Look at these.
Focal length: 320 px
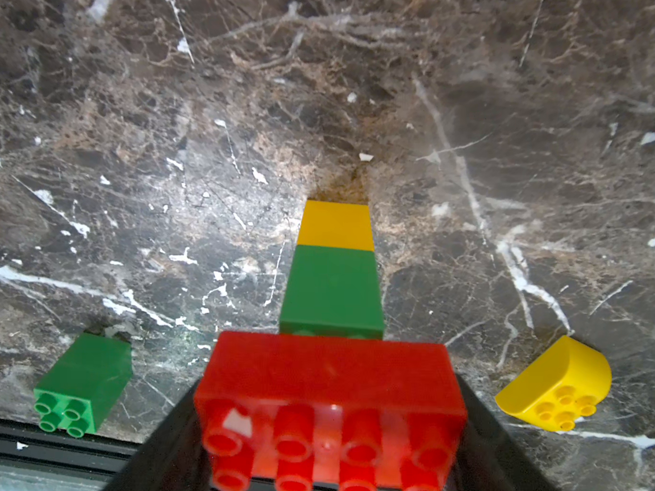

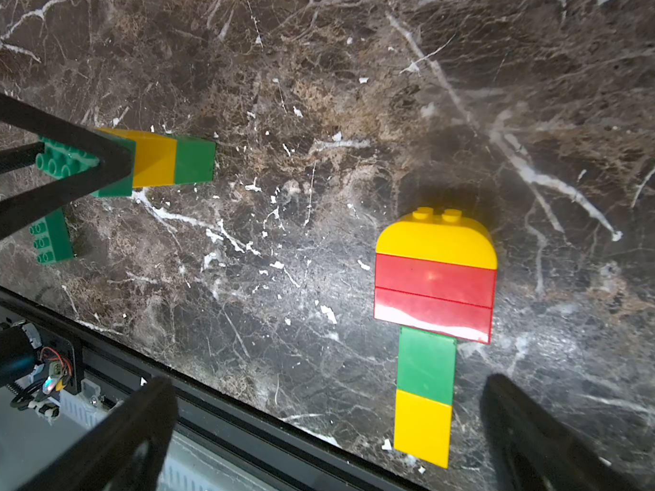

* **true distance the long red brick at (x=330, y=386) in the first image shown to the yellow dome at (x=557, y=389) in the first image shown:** 18 cm
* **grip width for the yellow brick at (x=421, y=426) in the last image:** 3 cm
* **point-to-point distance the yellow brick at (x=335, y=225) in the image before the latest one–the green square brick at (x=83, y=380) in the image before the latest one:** 18 cm
